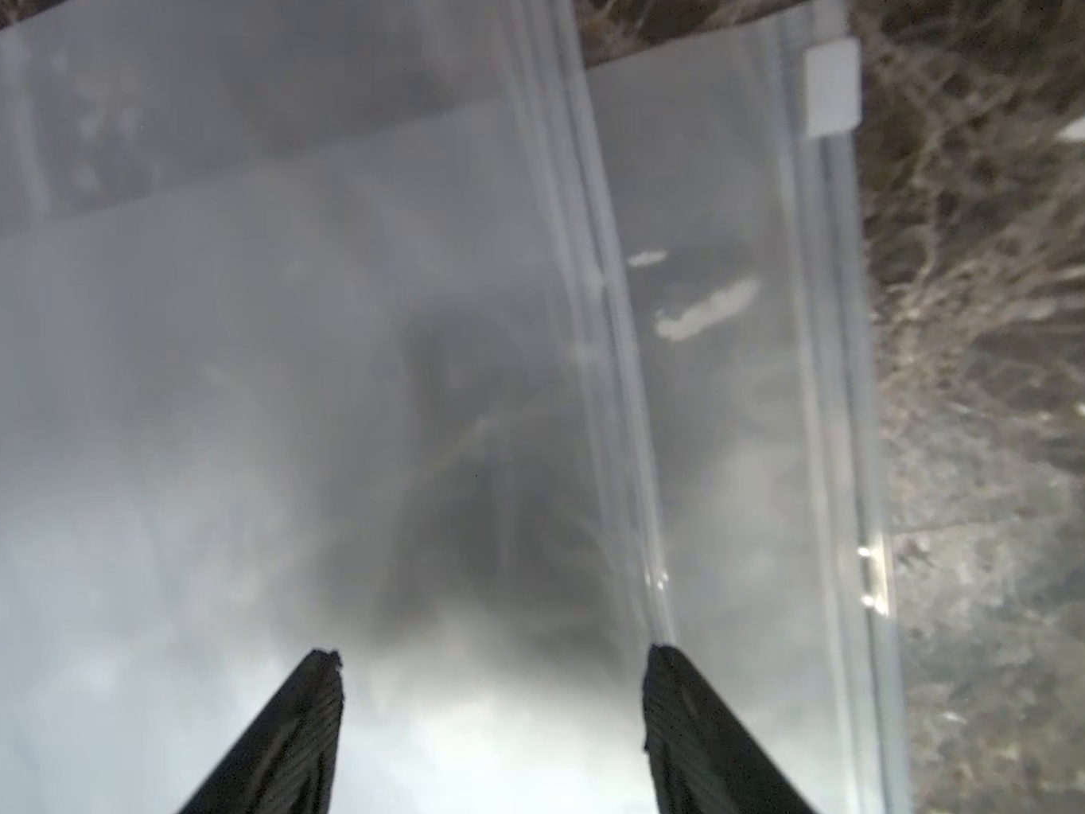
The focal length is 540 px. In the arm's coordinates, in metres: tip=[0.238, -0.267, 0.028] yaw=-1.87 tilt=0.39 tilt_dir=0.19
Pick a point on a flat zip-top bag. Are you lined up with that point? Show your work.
Flat zip-top bag: at (146, 399)
Spot straight below the gripper: (498, 618)
Offset right in the picture ≈ -0.080 m
Offset up in the picture ≈ 0.040 m
Picture right, in the arm's axes = (cos(yaw), sin(yaw)) = (cos(-1.87), sin(-1.87)) = (-0.295, -0.956)
Picture up, in the arm's axes = (-sin(yaw), cos(yaw)) = (0.956, -0.295)
Move = offset right × picture right + offset up × picture up = -0.080 × (-0.295, -0.956) + 0.040 × (0.956, -0.295) = (0.062, 0.065) m
New position = tip + move = (0.238, -0.267) + (0.062, 0.065) = (0.300, -0.202) m
Length of the move = √(0.062² + 0.065²) = 0.090 m
Lined up (within 0.02 m)? 0.090 ≥ 0.02, so no
